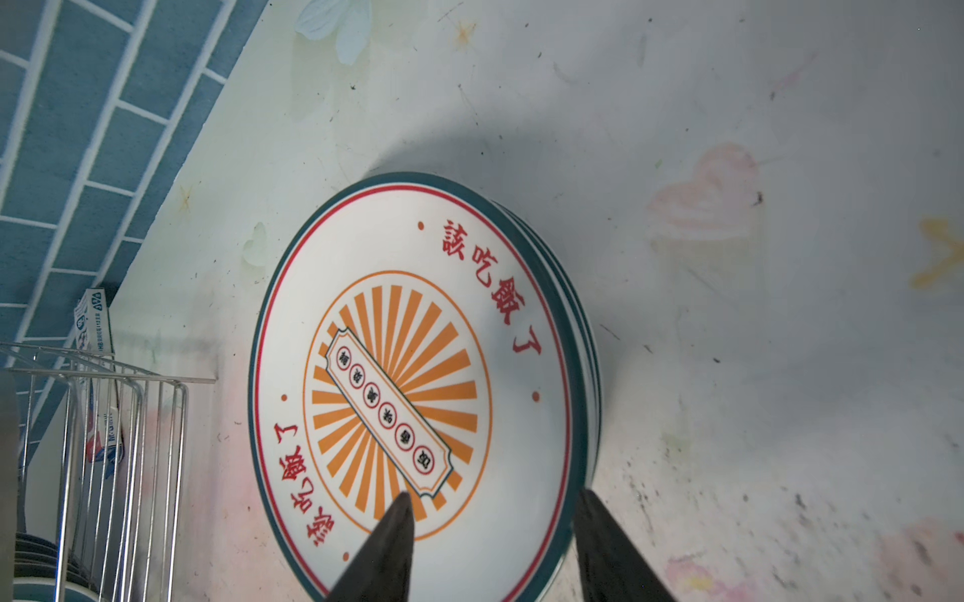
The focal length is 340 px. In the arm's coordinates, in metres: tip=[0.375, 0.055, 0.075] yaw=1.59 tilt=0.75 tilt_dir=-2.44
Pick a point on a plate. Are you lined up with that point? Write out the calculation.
Plate: at (416, 385)
Where the gripper would land if lowered vertically: (525, 477)
Gap right in the picture ≈ -0.051 m
Gap up in the picture ≈ 0.027 m
Picture right, in the arm's axes = (cos(yaw), sin(yaw)) = (cos(1.59), sin(1.59)) = (-0.019, 1.000)
Picture up, in the arm's axes = (-sin(yaw), cos(yaw)) = (-1.000, -0.019)
Move = gap right × picture right + gap up × picture up = -0.051 × (-0.019, 1.000) + 0.027 × (-1.000, -0.019) = (-0.026, -0.052) m
Goal = tip + move = (0.375, 0.055) + (-0.026, -0.052) = (0.349, 0.003) m
Distance to move = √((-0.026)² + (-0.052)²) = 0.058 m
Lined up (within 0.02 m)? 0.058 ≥ 0.02, so no
